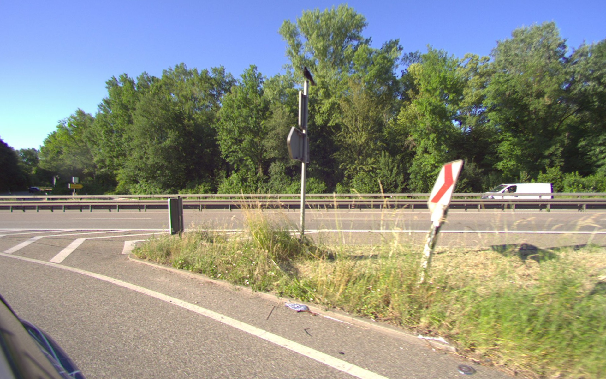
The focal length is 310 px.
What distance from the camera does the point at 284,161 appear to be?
3935cm

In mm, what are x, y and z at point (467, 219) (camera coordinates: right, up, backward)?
(7163, -1263, -13318)

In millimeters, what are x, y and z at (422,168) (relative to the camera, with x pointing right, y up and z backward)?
(15917, 2542, -40479)

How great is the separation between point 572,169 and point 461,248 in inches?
1728

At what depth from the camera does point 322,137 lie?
4520 cm

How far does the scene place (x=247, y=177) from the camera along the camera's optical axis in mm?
41883

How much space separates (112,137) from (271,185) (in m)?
26.3

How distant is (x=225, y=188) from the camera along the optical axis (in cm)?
4189

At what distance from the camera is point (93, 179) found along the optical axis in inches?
2769

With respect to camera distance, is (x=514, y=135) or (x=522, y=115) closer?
(x=522, y=115)

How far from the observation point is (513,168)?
38.1 meters

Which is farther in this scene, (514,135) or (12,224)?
(514,135)

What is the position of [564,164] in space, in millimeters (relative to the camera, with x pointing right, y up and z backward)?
(32282, 2834, -38148)

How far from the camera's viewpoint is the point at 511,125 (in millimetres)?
41560

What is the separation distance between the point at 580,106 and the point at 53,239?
56153 millimetres

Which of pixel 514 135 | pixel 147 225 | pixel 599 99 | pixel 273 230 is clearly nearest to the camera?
pixel 273 230

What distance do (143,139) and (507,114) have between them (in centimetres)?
4625

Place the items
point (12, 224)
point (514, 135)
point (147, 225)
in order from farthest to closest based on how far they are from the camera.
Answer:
1. point (514, 135)
2. point (12, 224)
3. point (147, 225)

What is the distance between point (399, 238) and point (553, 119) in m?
47.9

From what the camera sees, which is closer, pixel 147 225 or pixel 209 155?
pixel 147 225

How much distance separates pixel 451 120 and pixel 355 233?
29396 mm

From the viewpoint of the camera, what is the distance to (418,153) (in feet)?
136

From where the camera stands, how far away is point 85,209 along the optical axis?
22360 mm
